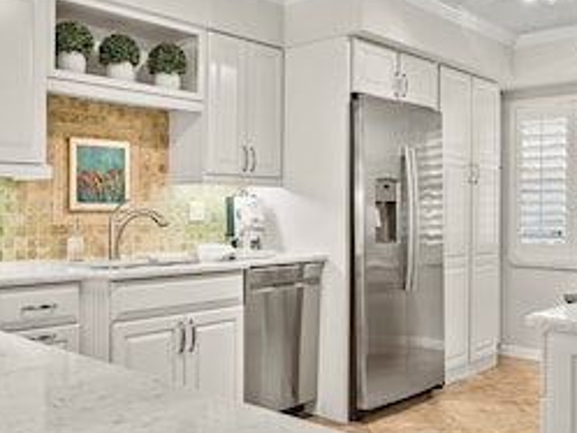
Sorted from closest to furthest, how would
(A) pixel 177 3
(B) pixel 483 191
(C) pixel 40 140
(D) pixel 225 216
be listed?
(C) pixel 40 140
(A) pixel 177 3
(D) pixel 225 216
(B) pixel 483 191

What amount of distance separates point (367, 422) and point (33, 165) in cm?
231

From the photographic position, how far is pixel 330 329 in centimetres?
403

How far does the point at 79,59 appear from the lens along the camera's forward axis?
3221mm

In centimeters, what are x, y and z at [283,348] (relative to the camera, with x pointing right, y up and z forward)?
(-4, -73, 382)

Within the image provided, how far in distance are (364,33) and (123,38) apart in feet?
4.51

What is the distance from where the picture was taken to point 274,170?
421cm

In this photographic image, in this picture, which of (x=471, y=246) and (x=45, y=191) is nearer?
(x=45, y=191)

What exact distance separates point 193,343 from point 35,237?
95 cm

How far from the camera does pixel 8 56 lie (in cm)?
289

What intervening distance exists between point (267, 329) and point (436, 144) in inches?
67.0

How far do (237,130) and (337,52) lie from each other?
730 millimetres

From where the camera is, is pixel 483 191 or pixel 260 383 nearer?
pixel 260 383

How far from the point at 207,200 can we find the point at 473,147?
209 cm

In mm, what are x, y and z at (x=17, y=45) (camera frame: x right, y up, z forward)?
(-1197, 754, 2923)

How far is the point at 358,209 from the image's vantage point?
3.95 meters

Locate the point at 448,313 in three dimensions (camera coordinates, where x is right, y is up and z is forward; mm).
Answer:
(1070, -666, 4853)

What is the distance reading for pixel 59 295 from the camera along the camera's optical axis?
278 cm

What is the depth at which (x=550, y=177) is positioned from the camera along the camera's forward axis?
219 inches

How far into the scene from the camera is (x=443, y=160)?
189 inches

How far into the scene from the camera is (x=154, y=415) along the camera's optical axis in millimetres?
761

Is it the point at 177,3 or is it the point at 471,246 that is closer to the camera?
the point at 177,3

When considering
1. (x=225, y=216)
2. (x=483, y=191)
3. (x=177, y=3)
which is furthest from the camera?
(x=483, y=191)
